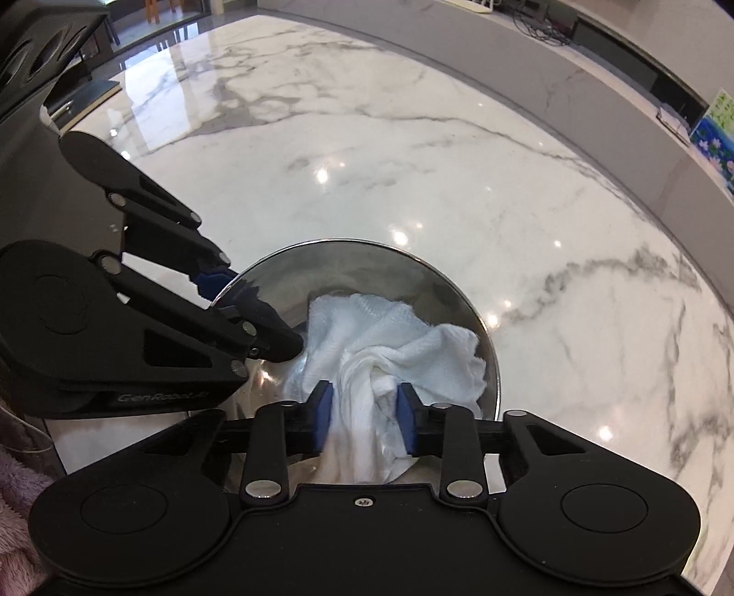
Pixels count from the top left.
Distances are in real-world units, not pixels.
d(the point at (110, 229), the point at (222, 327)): 55 mm
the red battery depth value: no red battery visible
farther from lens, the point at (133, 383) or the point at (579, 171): the point at (579, 171)
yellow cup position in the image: no yellow cup in this image
